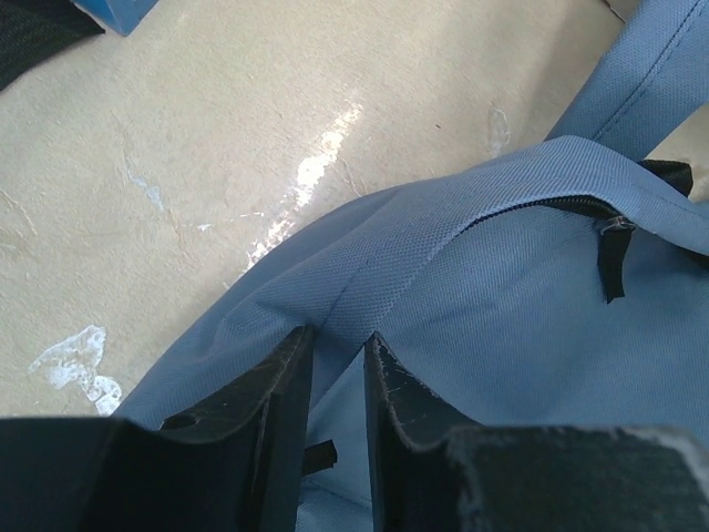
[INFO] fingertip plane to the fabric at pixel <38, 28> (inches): 5
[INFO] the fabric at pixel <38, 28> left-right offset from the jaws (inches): left 5
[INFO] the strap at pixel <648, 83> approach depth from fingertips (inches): 4
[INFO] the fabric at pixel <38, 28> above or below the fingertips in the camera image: above
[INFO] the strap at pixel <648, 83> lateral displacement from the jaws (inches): right 5
